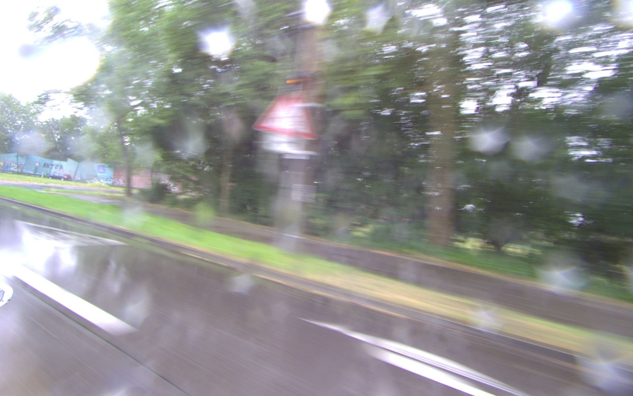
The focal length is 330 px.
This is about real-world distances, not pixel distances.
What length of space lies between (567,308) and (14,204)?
20.2 m

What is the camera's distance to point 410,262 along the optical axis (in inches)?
418

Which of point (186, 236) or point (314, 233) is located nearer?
point (186, 236)

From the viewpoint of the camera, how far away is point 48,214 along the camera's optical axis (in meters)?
12.4

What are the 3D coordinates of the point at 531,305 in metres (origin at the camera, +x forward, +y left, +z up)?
(6.77, -4.45, -1.98)

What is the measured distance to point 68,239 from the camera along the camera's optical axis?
7.87 m

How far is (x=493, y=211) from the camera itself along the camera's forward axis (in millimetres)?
13694

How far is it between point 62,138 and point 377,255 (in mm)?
85799

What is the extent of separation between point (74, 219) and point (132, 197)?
1551 cm

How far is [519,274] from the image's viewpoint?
931 centimetres

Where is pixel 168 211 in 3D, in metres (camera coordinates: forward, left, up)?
(20.95, 9.59, -0.30)

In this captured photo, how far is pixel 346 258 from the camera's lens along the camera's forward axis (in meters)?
10.0

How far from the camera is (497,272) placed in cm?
965

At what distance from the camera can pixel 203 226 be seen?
48.2 ft

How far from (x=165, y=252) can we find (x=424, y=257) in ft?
26.2

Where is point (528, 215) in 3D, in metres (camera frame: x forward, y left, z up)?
(11.43, -7.42, -0.29)

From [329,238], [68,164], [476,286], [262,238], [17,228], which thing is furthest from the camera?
[68,164]

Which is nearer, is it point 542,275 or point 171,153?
point 542,275

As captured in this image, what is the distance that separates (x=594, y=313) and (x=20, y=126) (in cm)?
10661

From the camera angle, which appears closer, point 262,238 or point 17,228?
point 17,228

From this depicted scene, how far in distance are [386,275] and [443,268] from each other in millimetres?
3003

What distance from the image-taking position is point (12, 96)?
247 ft

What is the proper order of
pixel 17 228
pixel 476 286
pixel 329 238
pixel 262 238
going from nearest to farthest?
pixel 476 286 → pixel 17 228 → pixel 262 238 → pixel 329 238
